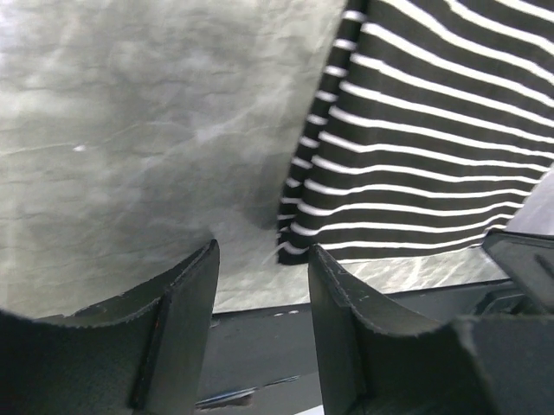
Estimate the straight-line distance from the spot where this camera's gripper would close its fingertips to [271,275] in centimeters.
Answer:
3.5

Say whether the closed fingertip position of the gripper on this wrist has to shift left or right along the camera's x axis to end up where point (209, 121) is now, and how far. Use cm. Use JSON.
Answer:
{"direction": "left", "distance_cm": 1.8}

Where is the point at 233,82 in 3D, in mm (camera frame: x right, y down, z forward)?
(-15, -44, 117)

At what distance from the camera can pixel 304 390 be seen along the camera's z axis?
26.1 cm

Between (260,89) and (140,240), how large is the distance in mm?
74

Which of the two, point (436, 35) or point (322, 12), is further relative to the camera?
point (436, 35)

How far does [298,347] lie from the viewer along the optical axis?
22.5 centimetres

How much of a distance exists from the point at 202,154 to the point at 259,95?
1.19 inches

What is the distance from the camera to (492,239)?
0.25 m

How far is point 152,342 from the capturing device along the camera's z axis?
0.237ft

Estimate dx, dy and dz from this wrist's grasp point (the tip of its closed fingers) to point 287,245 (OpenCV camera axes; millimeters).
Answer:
(12, 0, 16)

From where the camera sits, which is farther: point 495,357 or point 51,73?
point 51,73

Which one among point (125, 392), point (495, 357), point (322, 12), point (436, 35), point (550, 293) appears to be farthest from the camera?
point (550, 293)

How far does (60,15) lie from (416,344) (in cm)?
11.0

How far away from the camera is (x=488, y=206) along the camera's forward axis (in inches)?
9.06

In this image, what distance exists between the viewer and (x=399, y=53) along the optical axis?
0.440 ft

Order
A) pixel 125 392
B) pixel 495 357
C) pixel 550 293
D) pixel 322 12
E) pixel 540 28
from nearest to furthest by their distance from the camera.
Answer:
pixel 495 357 → pixel 125 392 → pixel 322 12 → pixel 540 28 → pixel 550 293

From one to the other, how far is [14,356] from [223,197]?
104mm

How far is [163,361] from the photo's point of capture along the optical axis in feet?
0.26

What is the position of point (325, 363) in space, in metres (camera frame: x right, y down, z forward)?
(0.014, 0.043, 0.095)

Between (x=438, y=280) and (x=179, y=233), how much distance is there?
0.23m

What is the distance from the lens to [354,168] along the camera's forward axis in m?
0.15

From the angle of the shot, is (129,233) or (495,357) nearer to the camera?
(495,357)

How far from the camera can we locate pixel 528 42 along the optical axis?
165mm

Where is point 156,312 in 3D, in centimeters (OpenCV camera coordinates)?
(-2.7, 2.3, 7.5)

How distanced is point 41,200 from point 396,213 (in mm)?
167

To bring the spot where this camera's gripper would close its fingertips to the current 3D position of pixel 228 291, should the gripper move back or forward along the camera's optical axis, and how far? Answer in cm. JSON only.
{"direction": "forward", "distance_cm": 2.2}
